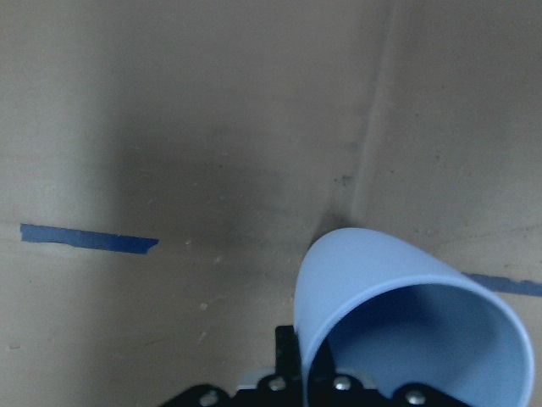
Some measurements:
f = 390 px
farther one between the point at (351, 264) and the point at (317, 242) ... the point at (317, 242)
